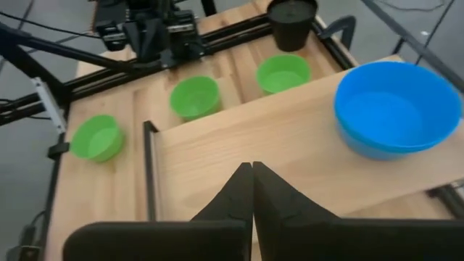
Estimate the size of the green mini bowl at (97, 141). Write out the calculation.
Actual span: about 11.0 cm
Edge pixels: (76, 154), (118, 126)
Span in the image = sqrt((118 - 76)^2 + (154 - 126)^2) = 50 px
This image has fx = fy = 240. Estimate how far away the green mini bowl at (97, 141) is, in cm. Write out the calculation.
Distance = focal length * actual span / span in the image = 240 * 11.0 / 50 = 52.8 cm
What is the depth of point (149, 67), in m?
0.658
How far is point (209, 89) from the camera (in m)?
0.564
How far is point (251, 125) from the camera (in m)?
0.355
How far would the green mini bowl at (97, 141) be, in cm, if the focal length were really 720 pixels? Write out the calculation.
Distance = focal length * actual span / span in the image = 720 * 11.0 / 50 = 158.4 cm
